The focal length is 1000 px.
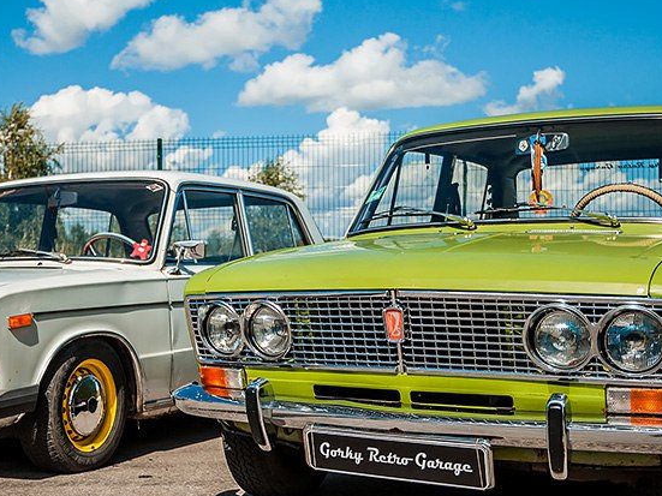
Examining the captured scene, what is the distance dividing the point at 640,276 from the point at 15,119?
1380cm

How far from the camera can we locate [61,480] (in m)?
5.05

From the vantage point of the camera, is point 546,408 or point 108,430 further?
point 108,430

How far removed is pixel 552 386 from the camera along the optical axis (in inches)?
134

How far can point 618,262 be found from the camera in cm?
347

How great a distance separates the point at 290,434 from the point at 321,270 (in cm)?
67

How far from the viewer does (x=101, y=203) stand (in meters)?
6.47

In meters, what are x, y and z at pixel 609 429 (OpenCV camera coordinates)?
(0.91, 0.60, 3.28)

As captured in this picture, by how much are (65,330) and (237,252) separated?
5.86ft

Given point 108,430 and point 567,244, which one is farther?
point 108,430

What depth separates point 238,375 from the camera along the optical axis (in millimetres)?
4087

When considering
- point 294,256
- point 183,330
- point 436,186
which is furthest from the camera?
point 183,330

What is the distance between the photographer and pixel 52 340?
5.12 m

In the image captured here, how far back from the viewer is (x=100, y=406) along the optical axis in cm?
548

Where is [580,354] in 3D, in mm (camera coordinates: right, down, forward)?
(841, 362, 3376)

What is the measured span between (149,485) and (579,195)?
2578 millimetres

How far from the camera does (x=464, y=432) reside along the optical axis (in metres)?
3.47

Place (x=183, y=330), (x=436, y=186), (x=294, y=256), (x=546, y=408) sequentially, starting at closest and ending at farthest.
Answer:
(x=546, y=408), (x=294, y=256), (x=436, y=186), (x=183, y=330)

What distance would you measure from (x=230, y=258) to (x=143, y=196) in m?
0.73

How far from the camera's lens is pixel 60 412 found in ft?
16.8

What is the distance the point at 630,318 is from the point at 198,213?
375 cm

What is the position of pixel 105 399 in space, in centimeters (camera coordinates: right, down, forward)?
(-127, 85, 553)

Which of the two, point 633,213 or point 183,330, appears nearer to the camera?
point 633,213
